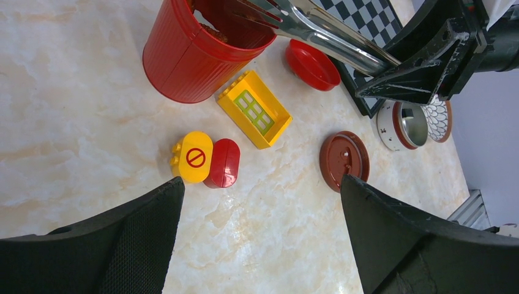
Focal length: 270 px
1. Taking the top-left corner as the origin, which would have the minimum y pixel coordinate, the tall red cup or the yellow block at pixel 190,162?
The tall red cup
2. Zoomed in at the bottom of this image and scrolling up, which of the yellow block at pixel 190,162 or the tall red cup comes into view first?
The yellow block
